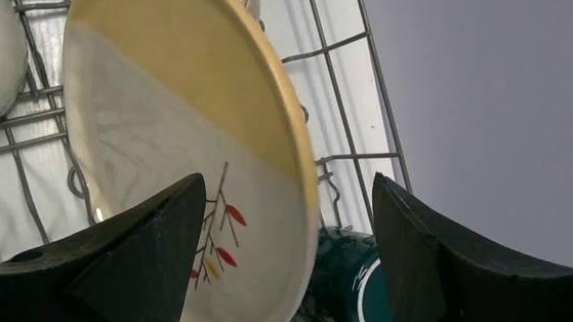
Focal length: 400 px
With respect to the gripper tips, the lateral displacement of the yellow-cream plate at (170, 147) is 6.5 centimetres left.
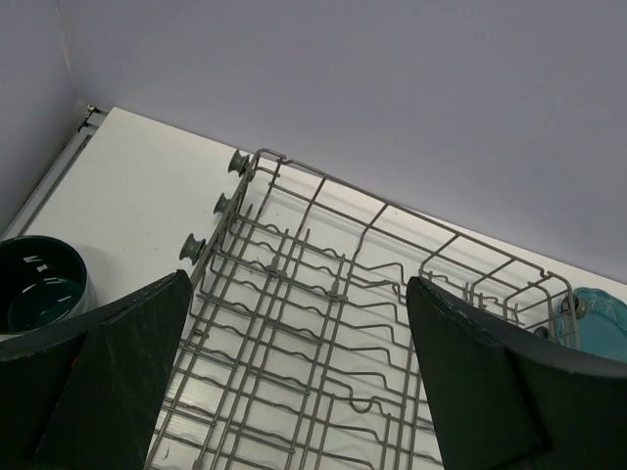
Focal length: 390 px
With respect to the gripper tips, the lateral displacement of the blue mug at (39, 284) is 27.2 centimetres left.
